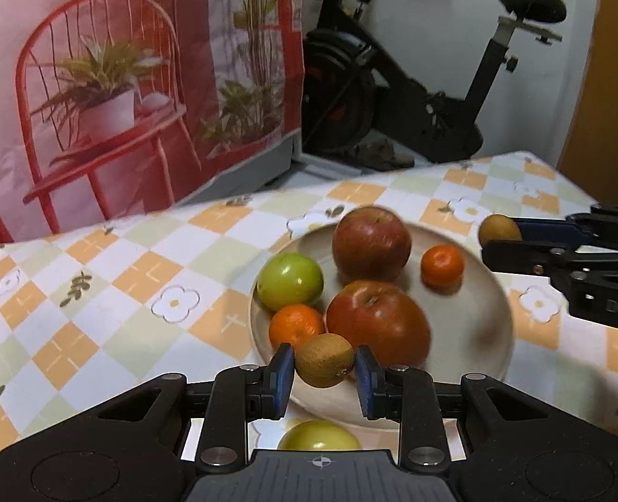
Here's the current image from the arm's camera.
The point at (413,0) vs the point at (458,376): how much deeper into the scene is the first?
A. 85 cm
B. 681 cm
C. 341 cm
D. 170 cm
A
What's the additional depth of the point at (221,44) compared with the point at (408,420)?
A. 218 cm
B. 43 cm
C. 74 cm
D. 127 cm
C
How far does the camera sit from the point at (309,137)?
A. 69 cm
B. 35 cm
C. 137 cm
C
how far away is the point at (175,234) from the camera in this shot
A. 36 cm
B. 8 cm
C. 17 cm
A
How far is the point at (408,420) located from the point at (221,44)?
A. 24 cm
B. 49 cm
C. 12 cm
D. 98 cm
D
